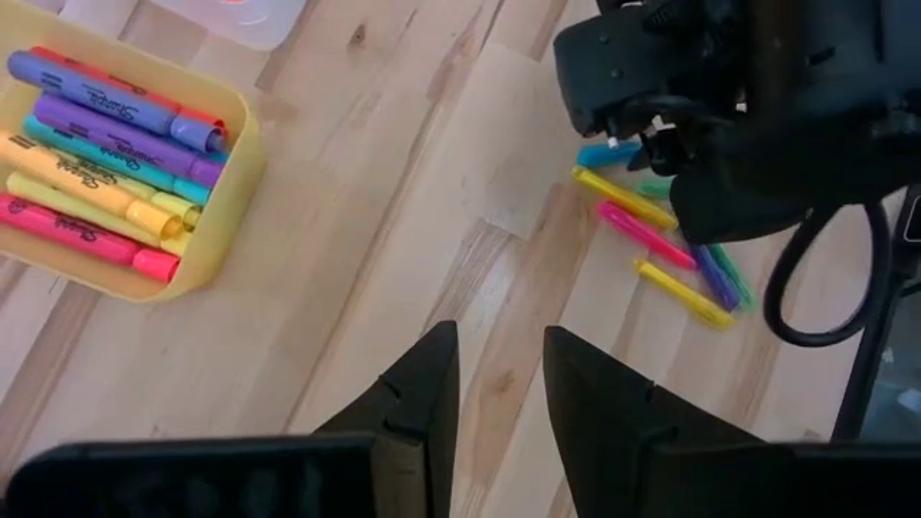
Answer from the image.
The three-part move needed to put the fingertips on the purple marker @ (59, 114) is 0.250 m to the left, 0.045 m up and 0.188 m forward.
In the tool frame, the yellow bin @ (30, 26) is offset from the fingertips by 0.264 m to the left, 0.093 m up and 0.204 m forward.
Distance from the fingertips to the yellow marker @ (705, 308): 0.284 m.
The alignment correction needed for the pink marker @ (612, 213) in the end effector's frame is 0.096 m to the right and 0.026 m down.
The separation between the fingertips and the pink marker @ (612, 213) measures 0.255 m.
